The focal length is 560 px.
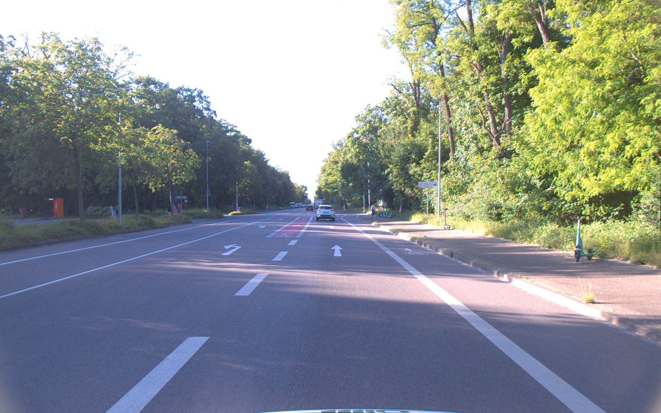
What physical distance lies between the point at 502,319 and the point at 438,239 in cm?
1683

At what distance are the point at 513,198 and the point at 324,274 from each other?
18557 millimetres

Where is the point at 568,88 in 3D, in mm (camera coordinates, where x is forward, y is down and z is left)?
(15947, -3127, -6671)

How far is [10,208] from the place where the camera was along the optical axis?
72.3m

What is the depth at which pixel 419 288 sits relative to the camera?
415 inches

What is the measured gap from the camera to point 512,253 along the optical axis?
17178 millimetres

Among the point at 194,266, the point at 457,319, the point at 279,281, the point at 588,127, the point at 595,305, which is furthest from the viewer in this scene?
the point at 588,127

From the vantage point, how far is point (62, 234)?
85.9 feet

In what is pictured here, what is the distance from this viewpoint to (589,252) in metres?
14.5

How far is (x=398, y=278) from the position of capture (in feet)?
39.2

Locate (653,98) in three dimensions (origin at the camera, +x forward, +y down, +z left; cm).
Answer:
(1525, -274, -871)

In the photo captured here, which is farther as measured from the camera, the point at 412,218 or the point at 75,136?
the point at 412,218

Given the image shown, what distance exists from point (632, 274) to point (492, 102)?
69.9ft

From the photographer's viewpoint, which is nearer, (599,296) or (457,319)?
(457,319)

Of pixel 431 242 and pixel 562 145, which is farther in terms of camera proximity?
pixel 431 242

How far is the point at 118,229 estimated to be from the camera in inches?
1323

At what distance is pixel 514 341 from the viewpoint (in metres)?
6.41

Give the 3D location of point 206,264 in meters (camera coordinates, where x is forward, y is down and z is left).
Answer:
(14.33, 1.50, 3.33)

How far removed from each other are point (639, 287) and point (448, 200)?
1053 inches

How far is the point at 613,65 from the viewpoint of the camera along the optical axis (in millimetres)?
15131

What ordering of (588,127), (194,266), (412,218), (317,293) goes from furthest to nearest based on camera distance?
1. (412,218)
2. (588,127)
3. (194,266)
4. (317,293)

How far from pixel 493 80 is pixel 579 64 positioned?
16.3m

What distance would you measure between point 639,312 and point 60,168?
89.6 ft
